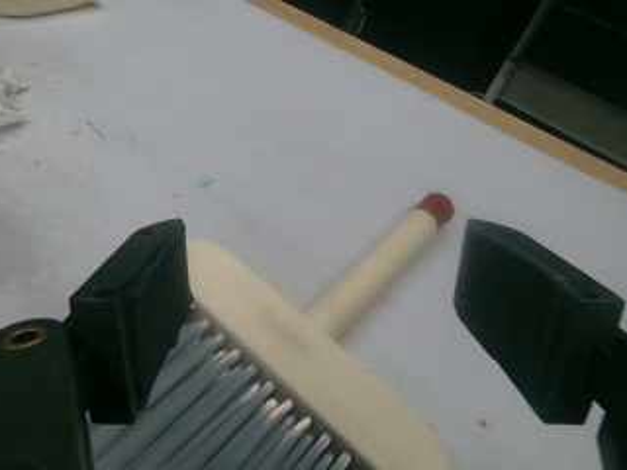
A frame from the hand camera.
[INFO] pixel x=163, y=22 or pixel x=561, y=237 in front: pixel x=561, y=237
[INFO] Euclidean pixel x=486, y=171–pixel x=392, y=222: 12.5 centimeters
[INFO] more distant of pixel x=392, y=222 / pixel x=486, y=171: pixel x=486, y=171
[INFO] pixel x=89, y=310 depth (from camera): 6.4 centimeters
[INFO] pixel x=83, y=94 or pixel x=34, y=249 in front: pixel x=34, y=249
